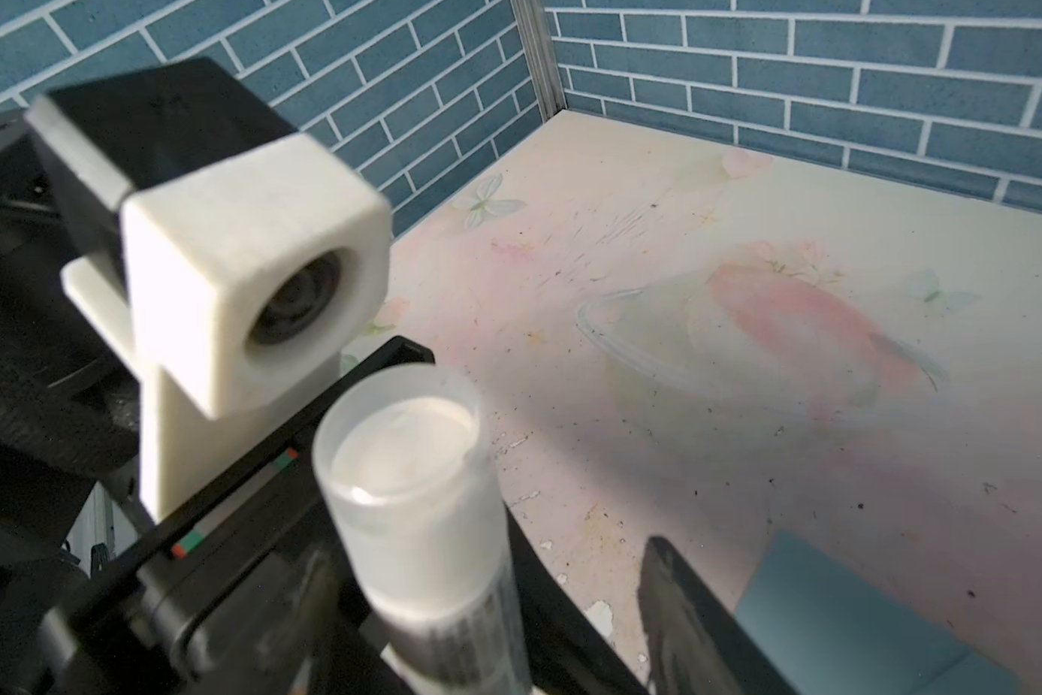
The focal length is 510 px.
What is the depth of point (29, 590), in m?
0.328
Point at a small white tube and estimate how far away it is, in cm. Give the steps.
Pixel: (406, 475)
Edge pixels: (349, 558), (506, 525)
Apparent span = √((506 − 349)² + (558 − 525)²) = 160 px
Physical span ≈ 2.4 cm
Depth = focal length × physical span / apparent span = 510 × 2.4 / 160 = 7.7 cm
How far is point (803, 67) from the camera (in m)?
0.521
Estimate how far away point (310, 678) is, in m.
0.079
